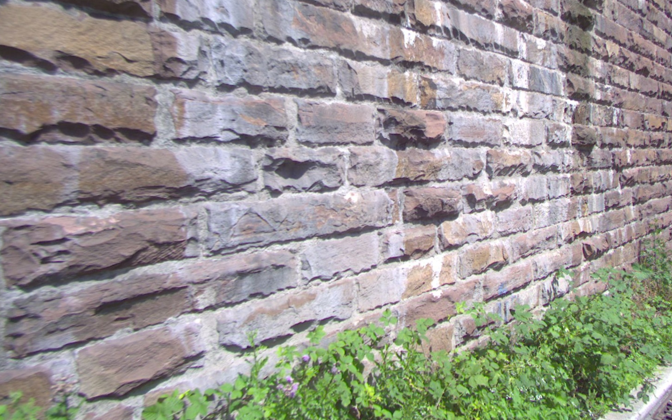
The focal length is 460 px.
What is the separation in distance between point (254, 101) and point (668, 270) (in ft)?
21.3

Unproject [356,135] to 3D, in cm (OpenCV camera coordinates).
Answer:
(10, -35, 225)

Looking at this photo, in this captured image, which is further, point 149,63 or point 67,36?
point 149,63

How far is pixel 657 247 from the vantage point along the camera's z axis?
5601mm

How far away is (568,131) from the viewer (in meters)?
3.70

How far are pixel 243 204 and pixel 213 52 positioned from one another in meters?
0.56

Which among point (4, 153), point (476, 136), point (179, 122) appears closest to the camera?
point (4, 153)

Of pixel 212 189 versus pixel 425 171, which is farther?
pixel 425 171

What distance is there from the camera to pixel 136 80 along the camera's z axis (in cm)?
160

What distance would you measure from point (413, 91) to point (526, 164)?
1.32 metres

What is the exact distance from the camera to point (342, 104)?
2.12m

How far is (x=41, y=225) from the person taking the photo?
1420mm

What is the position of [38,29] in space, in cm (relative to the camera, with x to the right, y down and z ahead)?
(-87, -51, 140)

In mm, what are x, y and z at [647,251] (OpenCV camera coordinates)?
(3638, 464, 5198)

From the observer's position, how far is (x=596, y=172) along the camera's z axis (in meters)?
4.18

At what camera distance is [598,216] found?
4279 mm

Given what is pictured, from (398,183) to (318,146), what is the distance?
0.60 m

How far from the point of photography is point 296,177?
80.2 inches

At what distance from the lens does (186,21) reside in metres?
1.68

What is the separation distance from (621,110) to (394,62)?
3370 mm

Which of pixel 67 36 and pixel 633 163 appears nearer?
pixel 67 36

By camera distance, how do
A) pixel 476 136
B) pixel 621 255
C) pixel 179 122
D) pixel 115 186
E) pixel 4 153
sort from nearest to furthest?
pixel 4 153, pixel 115 186, pixel 179 122, pixel 476 136, pixel 621 255

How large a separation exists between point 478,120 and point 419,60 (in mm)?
648
